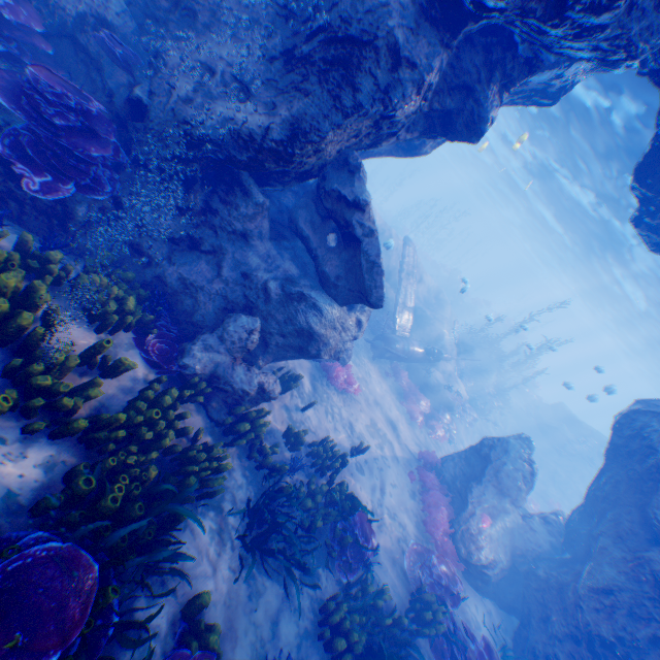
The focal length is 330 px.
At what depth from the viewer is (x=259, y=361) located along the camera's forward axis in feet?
25.2

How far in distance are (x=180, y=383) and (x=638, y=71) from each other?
9999 mm

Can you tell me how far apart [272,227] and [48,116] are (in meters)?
4.52

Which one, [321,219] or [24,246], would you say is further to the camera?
[321,219]

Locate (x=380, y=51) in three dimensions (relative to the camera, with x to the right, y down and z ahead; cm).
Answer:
(77, -431, 510)

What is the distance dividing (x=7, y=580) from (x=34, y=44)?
26.1ft

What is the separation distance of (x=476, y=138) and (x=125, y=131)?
711cm

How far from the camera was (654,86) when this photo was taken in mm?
5480

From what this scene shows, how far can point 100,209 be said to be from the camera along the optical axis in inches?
241

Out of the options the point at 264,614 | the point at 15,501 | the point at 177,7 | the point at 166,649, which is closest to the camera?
the point at 15,501

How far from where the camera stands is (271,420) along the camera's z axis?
28.0 feet

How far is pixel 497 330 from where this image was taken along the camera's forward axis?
125 feet

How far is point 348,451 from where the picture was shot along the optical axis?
1016 centimetres

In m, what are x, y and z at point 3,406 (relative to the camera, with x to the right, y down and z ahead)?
(-3.46, 0.81, 3.50)

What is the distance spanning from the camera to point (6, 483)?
11.7 feet

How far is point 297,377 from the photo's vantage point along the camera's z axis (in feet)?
30.1

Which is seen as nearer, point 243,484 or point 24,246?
point 24,246

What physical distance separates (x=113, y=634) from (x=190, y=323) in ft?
16.5

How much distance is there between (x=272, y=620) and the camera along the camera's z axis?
5.71 m

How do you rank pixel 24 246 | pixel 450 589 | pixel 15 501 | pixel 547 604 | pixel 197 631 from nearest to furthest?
pixel 15 501
pixel 197 631
pixel 24 246
pixel 450 589
pixel 547 604

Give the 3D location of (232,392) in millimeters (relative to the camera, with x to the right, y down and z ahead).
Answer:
(-1997, 1278, 6762)

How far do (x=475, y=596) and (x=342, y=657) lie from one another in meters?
6.45

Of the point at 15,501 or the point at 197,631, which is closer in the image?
the point at 15,501
